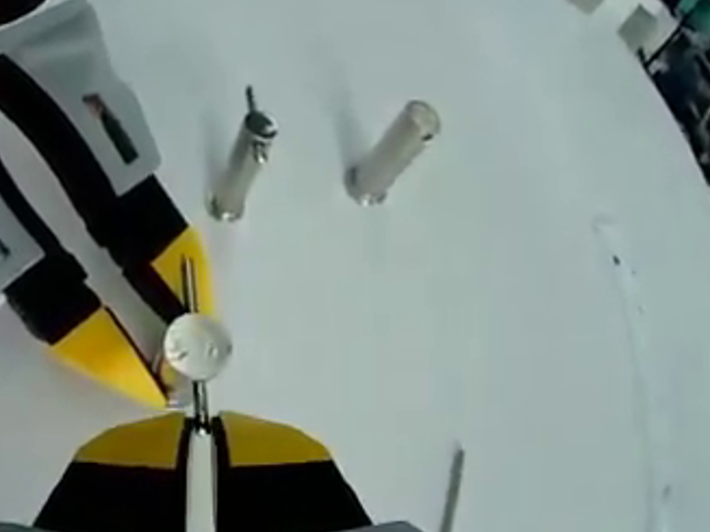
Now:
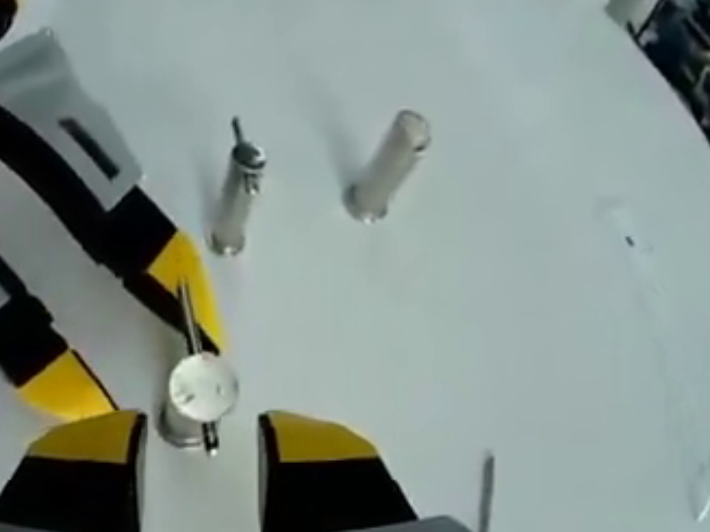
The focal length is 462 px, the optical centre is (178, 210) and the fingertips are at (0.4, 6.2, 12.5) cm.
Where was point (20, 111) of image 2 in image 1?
[44, 80]
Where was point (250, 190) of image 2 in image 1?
[259, 158]
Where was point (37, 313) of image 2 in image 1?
[72, 270]
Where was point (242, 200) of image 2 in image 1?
[248, 168]
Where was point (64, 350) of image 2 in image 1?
[97, 308]
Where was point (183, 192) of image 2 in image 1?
[189, 155]
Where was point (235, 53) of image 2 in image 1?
[254, 24]
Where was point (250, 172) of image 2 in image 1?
[261, 141]
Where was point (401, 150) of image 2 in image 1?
[407, 138]
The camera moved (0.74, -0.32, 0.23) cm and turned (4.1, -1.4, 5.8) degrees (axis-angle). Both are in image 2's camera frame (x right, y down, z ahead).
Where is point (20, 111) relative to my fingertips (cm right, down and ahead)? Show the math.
Same point in image 1: (44, 80)
Lens distortion: small
Corrected for the turn = (44, 80) rotated by (-4.1, 1.4, -5.8) degrees = (48, 129)
Disparity in x = 48 − 20 = 28 px
Pixels from centre = 48 − 178 = -130 px
Depth = (focal length × move right − pixels from centre × move ahead) / disparity = (462 × 0.74 − (-130) × 0.23) / 28 = (341.88 − (-29.9)) / 28 = 371.78 / 28 = 13.3 cm
Right of the camera ≈ -4.8 cm
Down from the camera ≈ -3.0 cm
From the fingertips = (right, down, depth) − fingertips = (-4.8, -3.0, 13.3) − (0.4, 6.2, 12.5) = (-5.2, -9.2, 0.8) cm
Between the fingers? no
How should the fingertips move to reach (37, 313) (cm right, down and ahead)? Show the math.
Same point in image 1: (72, 270)
Lens distortion: too large to triangulate
Estimated depth ≈ 13.1 cm
Right of the camera ≈ -4.2 cm
Down from the camera ≈ 3.1 cm
From the fingertips = (right, down, depth) − fingertips = (-4.2, 3.1, 13.1) − (0.4, 6.2, 12.5) = (-4.6, -3.1, 0.6) cm
Between the fingers? no
